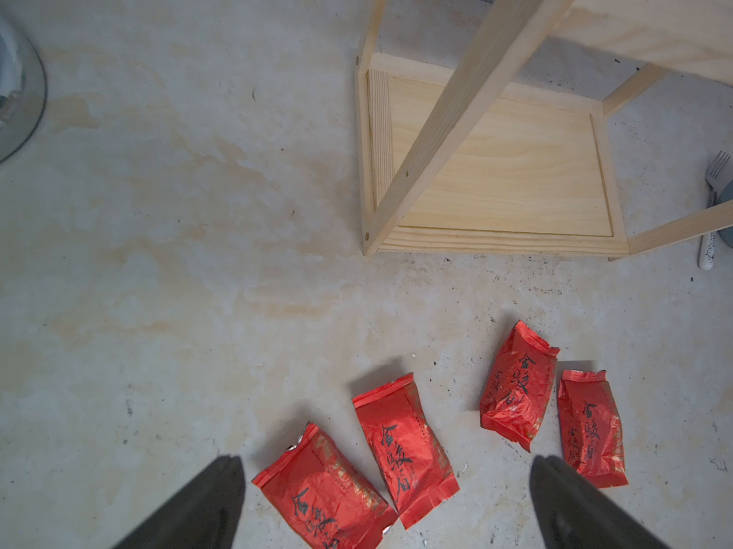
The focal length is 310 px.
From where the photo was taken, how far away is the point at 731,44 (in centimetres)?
9.5

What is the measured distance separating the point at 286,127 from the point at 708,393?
0.555 m

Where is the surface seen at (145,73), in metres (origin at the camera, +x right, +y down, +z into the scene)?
(-0.180, -0.153, 0.268)

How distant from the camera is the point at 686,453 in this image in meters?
0.323

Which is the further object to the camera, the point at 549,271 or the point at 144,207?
the point at 549,271

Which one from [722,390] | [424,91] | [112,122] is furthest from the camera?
[722,390]

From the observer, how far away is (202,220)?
0.252 metres

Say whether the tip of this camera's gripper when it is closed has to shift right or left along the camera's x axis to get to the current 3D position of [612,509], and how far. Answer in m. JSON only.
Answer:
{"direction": "right", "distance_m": 0.053}

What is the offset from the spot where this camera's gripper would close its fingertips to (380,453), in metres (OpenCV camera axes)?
(0.008, 0.075, 0.139)

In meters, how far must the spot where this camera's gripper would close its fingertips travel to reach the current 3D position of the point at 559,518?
0.049

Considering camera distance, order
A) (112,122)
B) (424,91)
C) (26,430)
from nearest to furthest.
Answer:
(26,430) → (112,122) → (424,91)

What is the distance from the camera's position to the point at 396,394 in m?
0.248

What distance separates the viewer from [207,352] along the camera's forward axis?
0.763 feet

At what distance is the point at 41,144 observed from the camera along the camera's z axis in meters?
0.237

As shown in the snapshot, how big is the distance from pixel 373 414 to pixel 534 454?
170mm

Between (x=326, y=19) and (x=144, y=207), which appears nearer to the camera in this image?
(x=144, y=207)

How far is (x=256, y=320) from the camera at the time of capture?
0.246m

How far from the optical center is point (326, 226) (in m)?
0.277

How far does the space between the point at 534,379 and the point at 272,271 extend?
9.58 inches

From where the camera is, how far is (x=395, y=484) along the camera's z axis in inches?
8.96

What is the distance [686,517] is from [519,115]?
445 mm

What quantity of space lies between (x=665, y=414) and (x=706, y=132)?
1.343ft

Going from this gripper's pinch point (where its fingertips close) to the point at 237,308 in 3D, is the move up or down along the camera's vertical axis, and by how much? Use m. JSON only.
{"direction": "up", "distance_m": 0.029}

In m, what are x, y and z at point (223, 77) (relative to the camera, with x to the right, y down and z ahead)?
(-0.125, -0.161, 0.283)

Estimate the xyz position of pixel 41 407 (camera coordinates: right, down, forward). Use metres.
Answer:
(-0.211, 0.081, 0.203)

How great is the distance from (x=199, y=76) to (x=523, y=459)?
43.4cm

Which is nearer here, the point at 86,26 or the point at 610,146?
the point at 86,26
